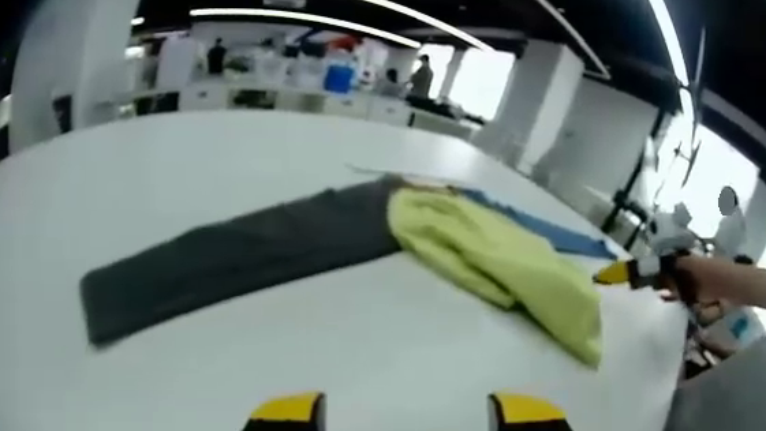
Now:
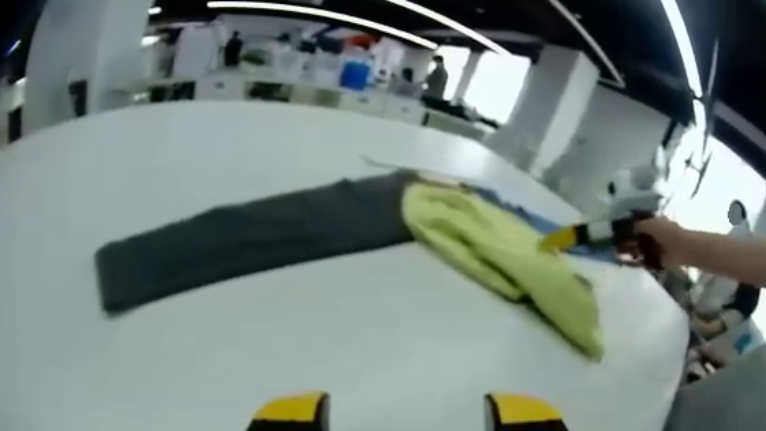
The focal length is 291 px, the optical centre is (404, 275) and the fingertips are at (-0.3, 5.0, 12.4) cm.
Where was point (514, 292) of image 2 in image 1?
[506, 300]
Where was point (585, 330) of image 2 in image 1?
[581, 338]
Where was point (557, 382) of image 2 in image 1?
[555, 388]
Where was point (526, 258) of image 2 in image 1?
[518, 263]
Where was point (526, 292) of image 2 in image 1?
[519, 299]
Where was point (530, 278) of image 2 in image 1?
[523, 285]
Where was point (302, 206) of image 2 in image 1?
[285, 221]
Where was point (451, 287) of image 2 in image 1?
[442, 297]
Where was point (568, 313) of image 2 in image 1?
[564, 319]
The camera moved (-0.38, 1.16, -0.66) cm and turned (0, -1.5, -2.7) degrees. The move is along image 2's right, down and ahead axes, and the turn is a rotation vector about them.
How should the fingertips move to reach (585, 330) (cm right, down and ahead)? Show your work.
Same point in image 1: (581, 338)
Lens distortion: too large to triangulate
Estimated depth ≈ 25.3 cm
Right of the camera ≈ 18.5 cm
Down from the camera ≈ 5.7 cm
From the fingertips = (right, down, depth) - fingertips = (18.5, 5.7, 25.3) - (-0.3, 5.0, 12.4) = (18.8, 0.7, 12.9) cm
Between the fingers? no
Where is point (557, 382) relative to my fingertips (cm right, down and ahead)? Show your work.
Same point in image 1: (555, 388)
Lens distortion: too large to triangulate
Estimated depth ≈ 21.2 cm
Right of the camera ≈ 13.1 cm
Down from the camera ≈ 9.2 cm
From the fingertips = (right, down, depth) - fingertips = (13.1, 9.2, 21.2) - (-0.3, 5.0, 12.4) = (13.4, 4.2, 8.8) cm
Between the fingers? no
